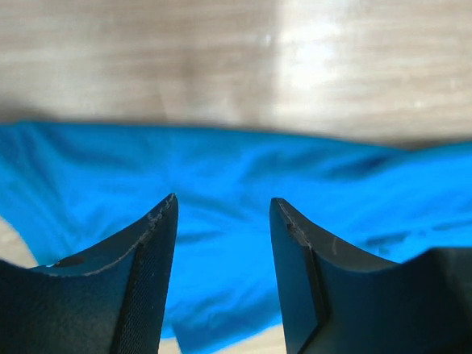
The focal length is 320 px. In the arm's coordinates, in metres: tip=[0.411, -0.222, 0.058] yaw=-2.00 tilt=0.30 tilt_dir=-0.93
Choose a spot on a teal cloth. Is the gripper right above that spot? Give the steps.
Teal cloth: at (215, 160)
Going straight down, the gripper lands at: (216, 156)
Error right in the image ≈ -0.001 m
Error up in the image ≈ -0.004 m
Image right, in the arm's axes = (cos(yaw), sin(yaw)) = (cos(-2.00), sin(-2.00)) = (-0.416, -0.909)
Image up, in the arm's axes = (-sin(yaw), cos(yaw)) = (0.909, -0.416)
Move = error right × image right + error up × image up = -0.001 × (-0.416, -0.909) + (-0.004) × (0.909, -0.416) = (-0.003, 0.003) m
New position = tip + move = (0.411, -0.222) + (-0.003, 0.003) = (0.408, -0.219) m
Length of the move = √((-0.003)² + 0.003²) = 0.004 m
Lined up (within 0.02 m)? 0.004 < 0.02, so yes
